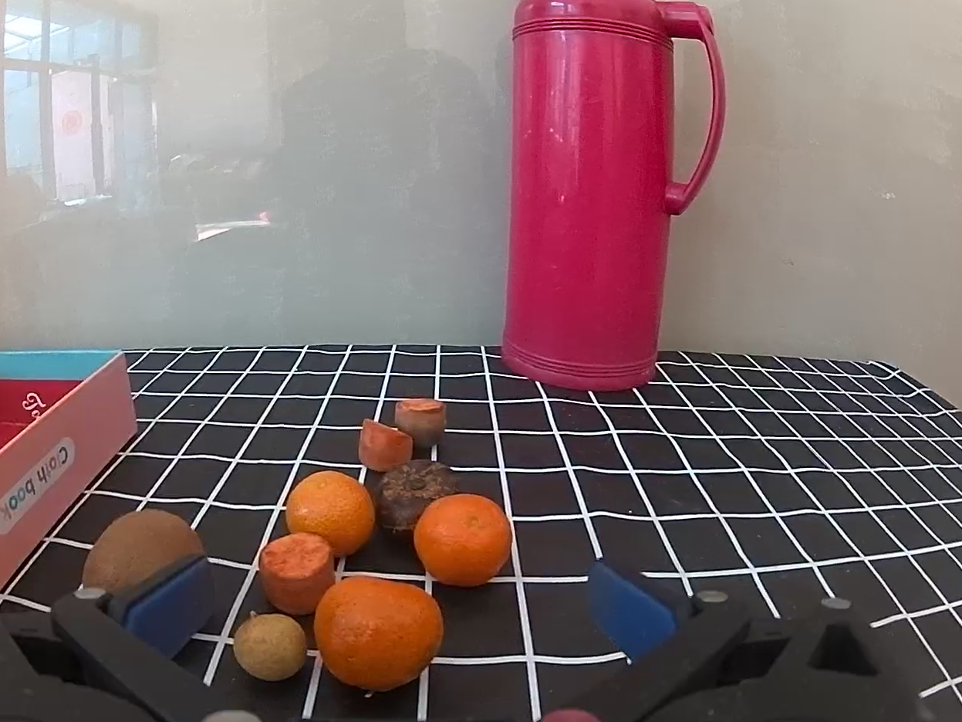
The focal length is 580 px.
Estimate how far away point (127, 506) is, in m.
0.283
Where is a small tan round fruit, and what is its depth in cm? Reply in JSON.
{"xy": [271, 646], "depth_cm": 17.8}
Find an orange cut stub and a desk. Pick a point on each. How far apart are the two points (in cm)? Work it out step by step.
Orange cut stub: pixel (298, 571), depth ≈ 21.1 cm
Desk: pixel (764, 488), depth ≈ 29.0 cm
Difference in the image plane ≈ 25.4 cm
Depth difference = 29.0 - 21.1 = 7.9 cm
Distance = sqrt(difference in the image plane^2 + depth difference^2) = sqrt(25.4^2 + 7.9^2) = 26.6 cm
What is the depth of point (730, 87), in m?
0.409
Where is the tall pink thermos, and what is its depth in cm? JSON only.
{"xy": [591, 156], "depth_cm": 35.7}
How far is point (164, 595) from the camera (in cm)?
10.2
